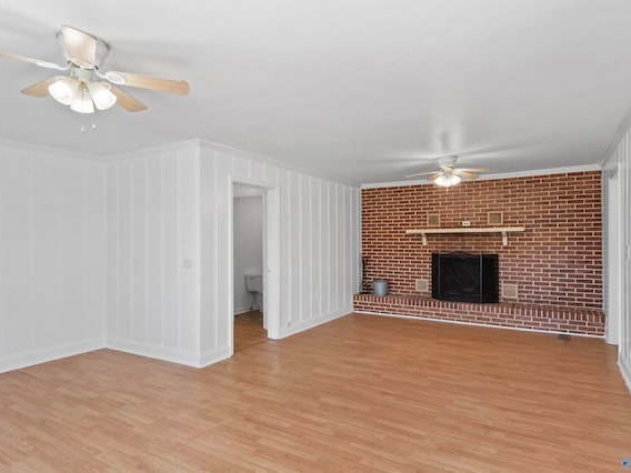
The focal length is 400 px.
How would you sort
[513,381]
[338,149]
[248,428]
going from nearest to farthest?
[248,428] → [513,381] → [338,149]

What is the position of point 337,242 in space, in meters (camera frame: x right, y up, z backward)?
(0.37, -0.11, -6.76)

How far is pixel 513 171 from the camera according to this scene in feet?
20.0

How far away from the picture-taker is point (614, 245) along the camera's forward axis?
15.8 ft

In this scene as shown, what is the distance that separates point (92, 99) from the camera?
2164mm

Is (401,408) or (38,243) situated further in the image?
(38,243)

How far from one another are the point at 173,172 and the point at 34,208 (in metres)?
1.56

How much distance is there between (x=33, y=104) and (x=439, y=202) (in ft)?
18.8

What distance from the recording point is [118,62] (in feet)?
7.31

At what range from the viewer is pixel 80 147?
4.34 metres

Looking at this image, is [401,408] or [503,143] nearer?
[401,408]

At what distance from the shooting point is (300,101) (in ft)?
9.59

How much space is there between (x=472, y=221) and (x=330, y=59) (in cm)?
501

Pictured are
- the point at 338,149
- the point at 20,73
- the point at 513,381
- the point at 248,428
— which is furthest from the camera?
the point at 338,149

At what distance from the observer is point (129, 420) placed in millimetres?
2945

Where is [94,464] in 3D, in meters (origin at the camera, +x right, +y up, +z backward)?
(-1.33, -1.37, -2.37)

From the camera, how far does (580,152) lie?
4781 millimetres

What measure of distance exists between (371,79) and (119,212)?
3.70m

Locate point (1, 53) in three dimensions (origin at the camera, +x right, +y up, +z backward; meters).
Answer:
(-1.30, 0.76, -1.63)

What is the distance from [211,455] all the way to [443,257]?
16.5 ft

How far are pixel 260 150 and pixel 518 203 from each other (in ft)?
13.7

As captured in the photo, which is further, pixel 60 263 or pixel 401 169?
pixel 401 169

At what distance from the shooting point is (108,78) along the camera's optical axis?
196 cm
